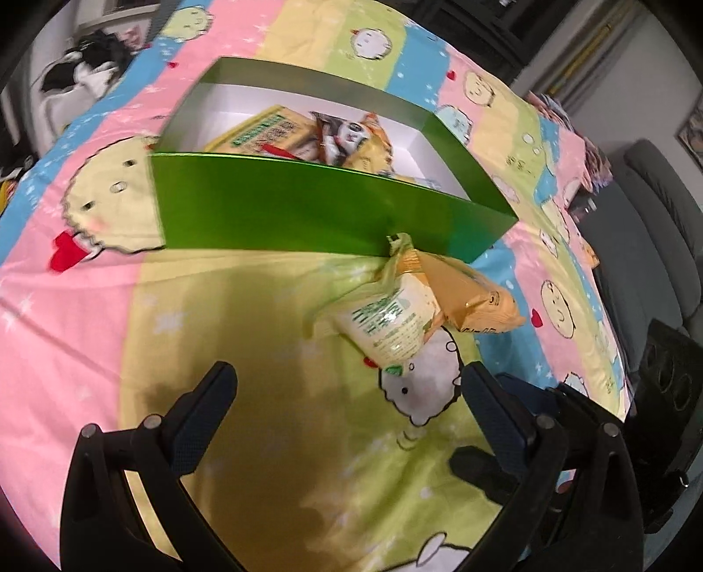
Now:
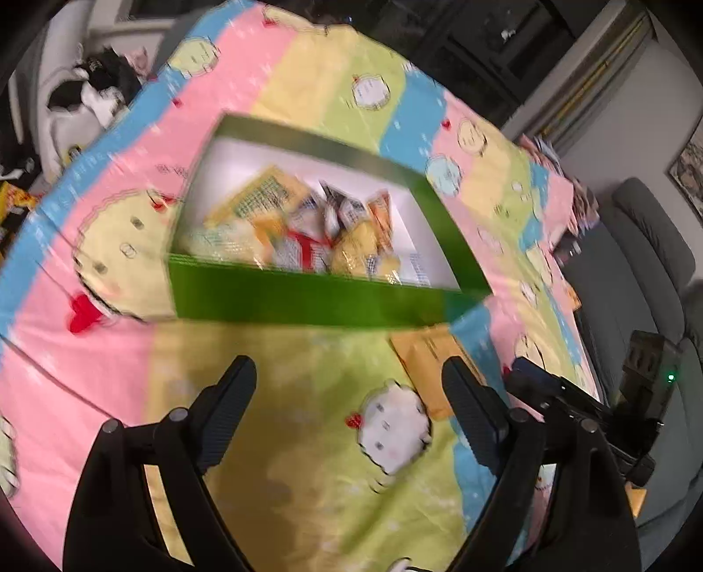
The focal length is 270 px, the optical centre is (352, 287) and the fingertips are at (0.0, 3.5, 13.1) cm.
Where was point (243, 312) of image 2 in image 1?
[240, 230]
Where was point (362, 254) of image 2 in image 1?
[372, 168]
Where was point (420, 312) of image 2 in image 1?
[439, 239]
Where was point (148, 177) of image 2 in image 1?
[143, 125]
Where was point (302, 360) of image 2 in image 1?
[308, 282]
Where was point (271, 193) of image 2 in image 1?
[273, 124]
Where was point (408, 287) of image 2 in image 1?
[425, 188]
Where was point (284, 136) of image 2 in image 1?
[284, 76]
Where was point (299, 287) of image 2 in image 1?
[302, 184]
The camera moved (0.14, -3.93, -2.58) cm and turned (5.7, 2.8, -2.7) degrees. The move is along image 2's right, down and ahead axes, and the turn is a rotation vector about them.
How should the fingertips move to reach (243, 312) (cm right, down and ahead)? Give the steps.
Match in image 1: (240, 230)
Lens distortion: too large to triangulate
Depth by eye: about 17.0 cm
Right of the camera: about -7.3 cm
Down from the camera: about 1.7 cm
From the fingertips = (right, down, depth) - fingertips = (-7.3, 1.7, 17.0) - (0.0, 3.5, 13.1) = (-7.3, -1.8, 3.9) cm
Between the fingers? no
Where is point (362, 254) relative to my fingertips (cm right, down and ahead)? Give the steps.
Match in image 1: (372, 168)
Lens distortion: too large to triangulate
Depth by eye: about 21.5 cm
Right of the camera = (x - centre x) * depth / focal length = (362 - 352) * 21.5 / 270 = 0.8 cm
Down from the camera = (y - centre y) * depth / focal length = (254 - 287) * 21.5 / 270 = -2.6 cm
From the fingertips = (right, down, depth) - fingertips = (0.8, -2.6, 21.5) - (0.0, 3.5, 13.1) = (0.8, -6.1, 8.4) cm
Between the fingers? no
